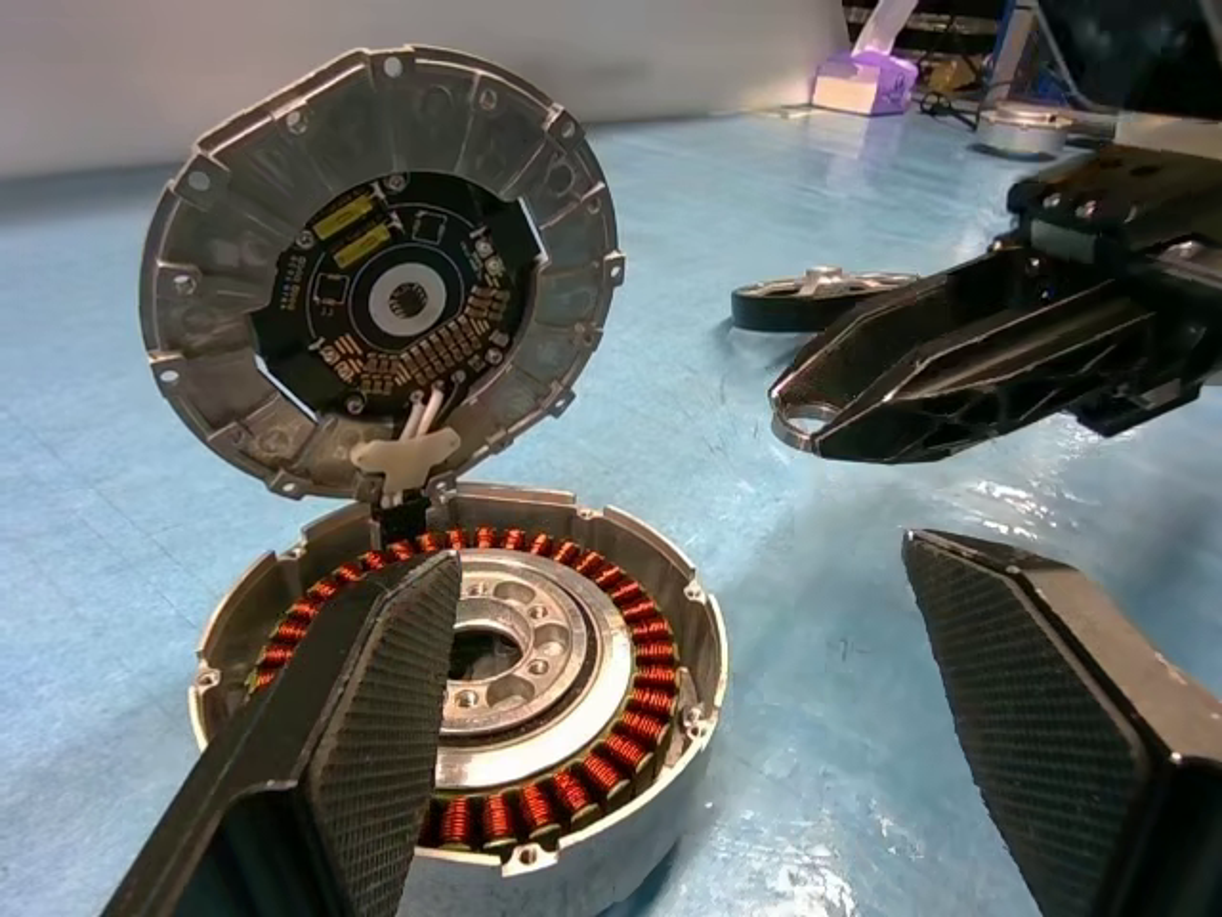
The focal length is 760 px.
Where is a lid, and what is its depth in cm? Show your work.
Pixel: (384, 262)
Opposite edges: (164, 396), (595, 157)
Apparent span = √((595 − 164)² + (396 − 157)²) = 493 px
True span ≈ 8.6 cm
Distance = focal length × true span / apparent span = 760 × 8.6 / 493 = 13.3 cm
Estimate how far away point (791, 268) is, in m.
0.424
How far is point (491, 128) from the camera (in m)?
0.127
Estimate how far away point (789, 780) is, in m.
0.151
